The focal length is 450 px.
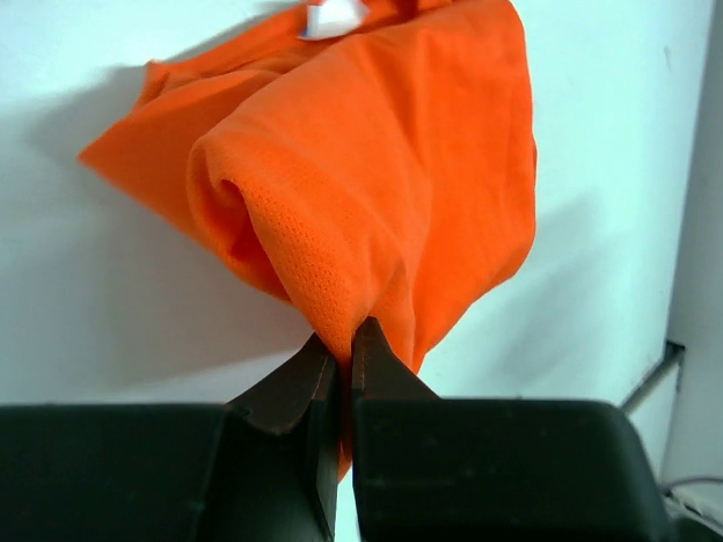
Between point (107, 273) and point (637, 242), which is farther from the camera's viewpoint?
point (637, 242)

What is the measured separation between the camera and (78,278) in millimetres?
178

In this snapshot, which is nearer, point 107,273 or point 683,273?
point 107,273

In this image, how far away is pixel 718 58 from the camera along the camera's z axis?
1.708ft

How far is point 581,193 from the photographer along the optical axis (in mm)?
401

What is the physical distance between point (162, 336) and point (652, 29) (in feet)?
1.592

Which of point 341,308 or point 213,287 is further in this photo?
point 213,287

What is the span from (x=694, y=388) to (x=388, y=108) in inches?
31.82

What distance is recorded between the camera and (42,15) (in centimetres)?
15.3

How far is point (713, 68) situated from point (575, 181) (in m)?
0.306

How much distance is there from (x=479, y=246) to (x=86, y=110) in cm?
19.2

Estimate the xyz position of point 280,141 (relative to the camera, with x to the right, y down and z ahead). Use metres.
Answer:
(-0.024, -0.038, 0.135)

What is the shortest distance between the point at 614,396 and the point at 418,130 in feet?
1.797

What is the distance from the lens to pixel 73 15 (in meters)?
0.158

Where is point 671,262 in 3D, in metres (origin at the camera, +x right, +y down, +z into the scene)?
(0.422, -0.012, 0.603)

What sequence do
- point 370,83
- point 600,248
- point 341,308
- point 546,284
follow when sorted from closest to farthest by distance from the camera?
1. point 341,308
2. point 370,83
3. point 546,284
4. point 600,248

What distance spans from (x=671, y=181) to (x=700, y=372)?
0.374m

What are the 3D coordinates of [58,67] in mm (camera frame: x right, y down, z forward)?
(-106, -71, 158)

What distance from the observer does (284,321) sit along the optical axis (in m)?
0.241

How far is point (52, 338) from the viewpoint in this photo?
0.177 m

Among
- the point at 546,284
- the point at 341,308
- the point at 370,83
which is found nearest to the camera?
the point at 341,308

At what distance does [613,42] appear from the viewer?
37.4cm

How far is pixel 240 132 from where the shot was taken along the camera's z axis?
0.129 meters
